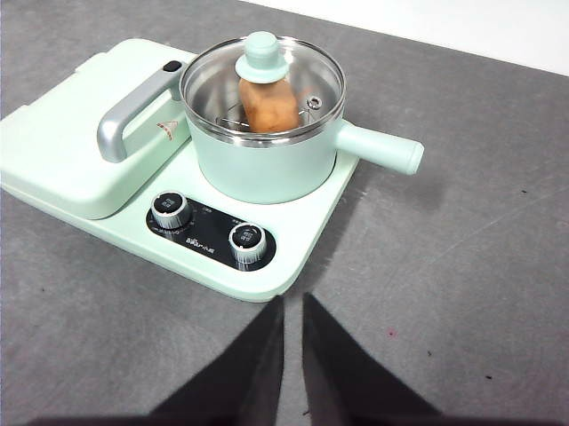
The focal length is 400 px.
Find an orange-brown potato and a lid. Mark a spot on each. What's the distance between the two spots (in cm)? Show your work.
Orange-brown potato: pixel (269, 104), depth ~ 37.4 cm
Lid: pixel (261, 57), depth ~ 34.6 cm
Offset across the image ~ 3.3 cm
Depth offset = 37.4 - 34.6 = 2.8 cm
Distance = sqrt(offset across the image**2 + depth offset**2) = sqrt(3.3**2 + 2.8**2) = 4.3 cm
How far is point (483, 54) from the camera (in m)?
0.678
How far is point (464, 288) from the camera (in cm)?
41.1
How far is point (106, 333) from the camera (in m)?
0.376
